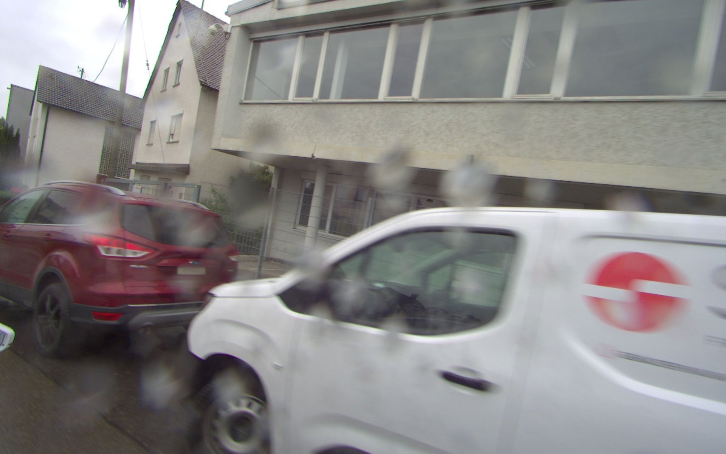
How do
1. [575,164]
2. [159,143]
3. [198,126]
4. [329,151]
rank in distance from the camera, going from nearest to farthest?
[575,164] → [329,151] → [198,126] → [159,143]

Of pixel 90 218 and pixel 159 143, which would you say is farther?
pixel 159 143

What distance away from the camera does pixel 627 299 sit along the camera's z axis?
1391mm

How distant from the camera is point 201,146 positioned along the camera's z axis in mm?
16545

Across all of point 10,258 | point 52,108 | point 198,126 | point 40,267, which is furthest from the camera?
point 52,108

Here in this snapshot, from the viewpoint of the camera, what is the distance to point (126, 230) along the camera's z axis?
142 inches

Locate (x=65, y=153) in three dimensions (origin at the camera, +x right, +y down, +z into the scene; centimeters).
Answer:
(-2118, -567, 2640)

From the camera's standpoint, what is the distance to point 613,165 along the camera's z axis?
6.04 meters

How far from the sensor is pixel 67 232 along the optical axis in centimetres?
370

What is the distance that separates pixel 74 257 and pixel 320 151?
20.4 ft

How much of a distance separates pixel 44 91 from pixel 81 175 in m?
5.84

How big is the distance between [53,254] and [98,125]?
3006 centimetres

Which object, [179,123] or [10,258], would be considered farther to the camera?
[179,123]

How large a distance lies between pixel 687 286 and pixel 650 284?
11 cm

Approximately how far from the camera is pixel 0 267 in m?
4.29

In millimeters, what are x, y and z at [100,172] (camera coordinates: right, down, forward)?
(-19867, -4687, 28015)

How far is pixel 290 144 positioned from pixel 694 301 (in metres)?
9.23

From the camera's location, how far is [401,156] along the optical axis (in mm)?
7985

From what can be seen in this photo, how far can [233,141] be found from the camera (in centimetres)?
1072

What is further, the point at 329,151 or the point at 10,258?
the point at 329,151

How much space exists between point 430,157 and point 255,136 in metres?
5.71

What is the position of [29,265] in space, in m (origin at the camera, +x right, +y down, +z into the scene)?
(-3.51, 0.28, 3.91)

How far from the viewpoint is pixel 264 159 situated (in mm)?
10958
